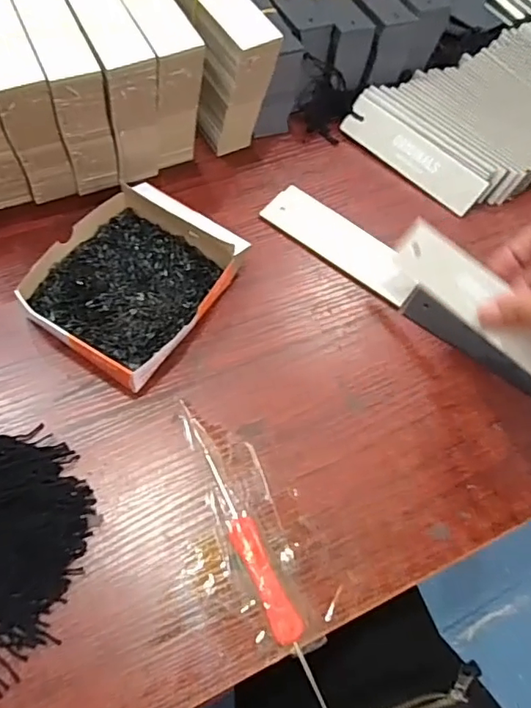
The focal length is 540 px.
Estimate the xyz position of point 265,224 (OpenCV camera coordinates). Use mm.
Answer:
(0, -99, 411)

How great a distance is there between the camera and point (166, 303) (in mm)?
367

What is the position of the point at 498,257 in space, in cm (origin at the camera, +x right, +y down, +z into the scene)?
(14.4, -6.1, 35.0)

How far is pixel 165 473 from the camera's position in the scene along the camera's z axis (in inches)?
12.81

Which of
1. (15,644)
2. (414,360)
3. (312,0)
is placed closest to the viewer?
(15,644)

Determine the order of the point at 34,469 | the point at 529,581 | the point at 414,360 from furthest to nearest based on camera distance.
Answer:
the point at 529,581 → the point at 414,360 → the point at 34,469

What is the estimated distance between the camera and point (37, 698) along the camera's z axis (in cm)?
26.8

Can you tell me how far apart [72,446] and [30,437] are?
26mm

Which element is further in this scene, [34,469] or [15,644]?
[34,469]

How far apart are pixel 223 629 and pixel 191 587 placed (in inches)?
1.04

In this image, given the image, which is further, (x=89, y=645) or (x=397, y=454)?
(x=397, y=454)

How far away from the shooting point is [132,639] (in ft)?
0.94

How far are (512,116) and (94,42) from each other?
34.3 centimetres

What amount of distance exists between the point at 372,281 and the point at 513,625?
0.85m

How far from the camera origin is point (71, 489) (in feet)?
1.01

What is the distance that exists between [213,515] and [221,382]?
83mm

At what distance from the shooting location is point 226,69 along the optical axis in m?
0.37

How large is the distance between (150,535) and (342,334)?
0.18 meters

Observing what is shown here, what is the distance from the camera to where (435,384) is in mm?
379

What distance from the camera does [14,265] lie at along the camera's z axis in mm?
370

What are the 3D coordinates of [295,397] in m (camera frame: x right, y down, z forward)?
(0.019, 0.028, 0.359)

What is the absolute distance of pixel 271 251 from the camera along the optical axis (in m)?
0.40
